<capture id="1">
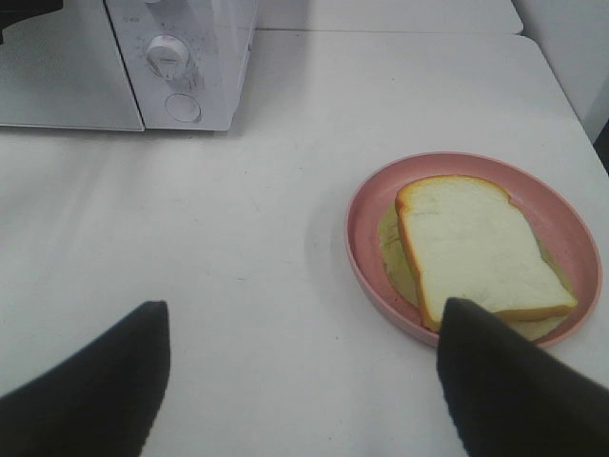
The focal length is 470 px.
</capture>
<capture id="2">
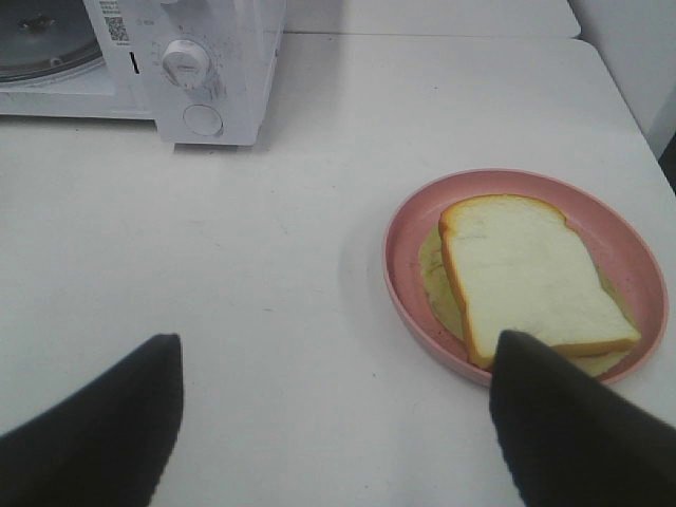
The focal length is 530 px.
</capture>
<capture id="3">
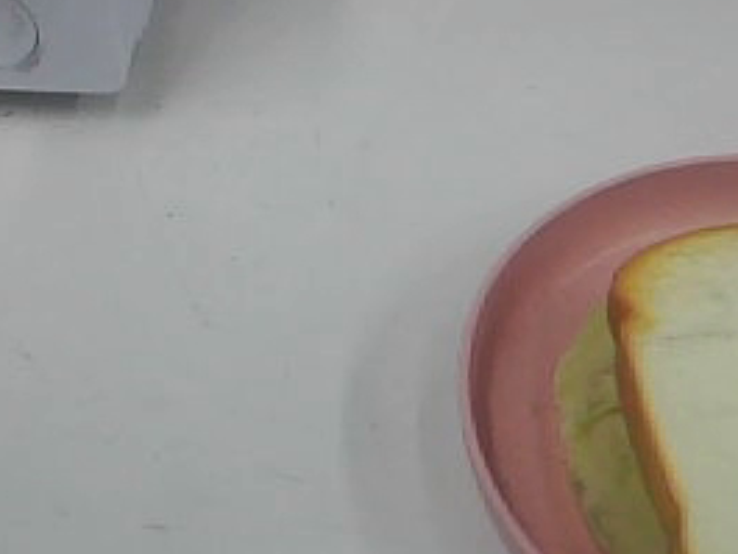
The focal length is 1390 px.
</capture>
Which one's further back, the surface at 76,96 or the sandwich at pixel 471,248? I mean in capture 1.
The surface at 76,96
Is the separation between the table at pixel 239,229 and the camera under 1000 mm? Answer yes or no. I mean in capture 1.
Yes
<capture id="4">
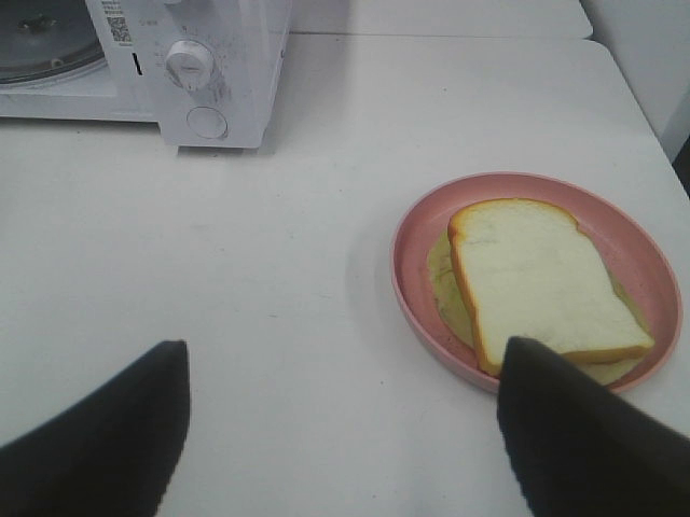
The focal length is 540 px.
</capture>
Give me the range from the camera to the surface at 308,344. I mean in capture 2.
~394 mm
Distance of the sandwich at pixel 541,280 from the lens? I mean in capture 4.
~374 mm
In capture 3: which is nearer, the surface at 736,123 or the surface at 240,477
The surface at 240,477
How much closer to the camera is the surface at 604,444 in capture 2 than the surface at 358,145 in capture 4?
471 mm
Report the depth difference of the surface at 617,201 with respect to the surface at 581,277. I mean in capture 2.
~120 mm
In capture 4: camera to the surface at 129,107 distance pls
~497 mm
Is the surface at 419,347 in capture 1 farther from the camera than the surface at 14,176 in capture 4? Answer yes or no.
No
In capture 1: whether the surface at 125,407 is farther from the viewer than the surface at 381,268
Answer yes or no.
No
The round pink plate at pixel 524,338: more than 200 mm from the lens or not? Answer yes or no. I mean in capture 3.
Yes
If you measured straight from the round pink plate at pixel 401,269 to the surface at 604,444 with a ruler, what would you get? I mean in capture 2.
~350 mm
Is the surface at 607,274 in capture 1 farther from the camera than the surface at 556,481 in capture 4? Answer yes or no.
Yes
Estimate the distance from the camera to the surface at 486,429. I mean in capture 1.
~96 mm
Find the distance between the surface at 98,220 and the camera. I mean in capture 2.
~478 mm
